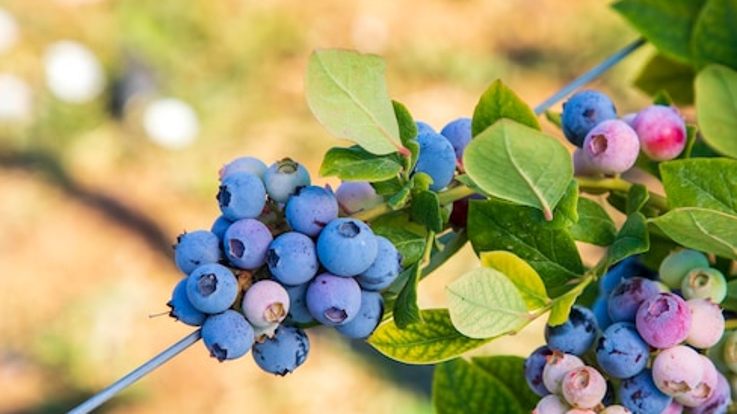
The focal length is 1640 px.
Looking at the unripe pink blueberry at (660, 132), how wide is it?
around 1.4 cm
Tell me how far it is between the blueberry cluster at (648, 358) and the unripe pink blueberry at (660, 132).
around 5.9 cm
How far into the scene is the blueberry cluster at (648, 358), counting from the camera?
around 36.1 cm
